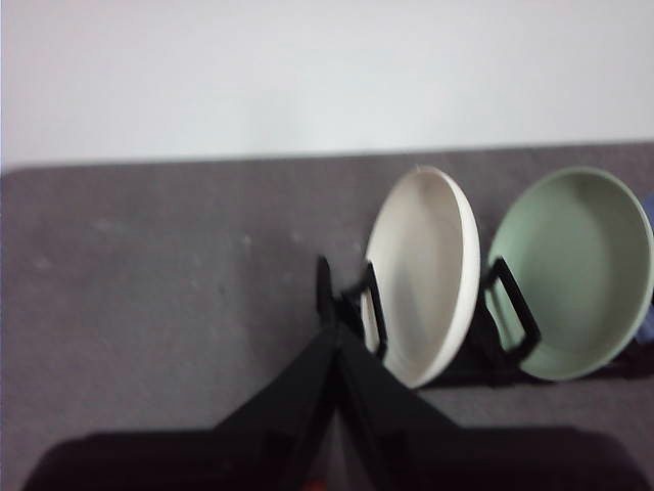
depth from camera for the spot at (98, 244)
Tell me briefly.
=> Approximately 23.0 in.
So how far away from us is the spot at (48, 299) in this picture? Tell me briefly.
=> Roughly 20.5 in.
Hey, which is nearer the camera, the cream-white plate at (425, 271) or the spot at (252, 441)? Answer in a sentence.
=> That would be the spot at (252, 441).
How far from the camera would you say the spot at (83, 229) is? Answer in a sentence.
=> I'd estimate 23.8 in.
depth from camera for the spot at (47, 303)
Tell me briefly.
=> Depth: 20.4 in.
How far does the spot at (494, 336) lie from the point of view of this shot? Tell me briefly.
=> Depth: 19.0 in.
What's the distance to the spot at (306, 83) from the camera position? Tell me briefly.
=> About 26.4 in.
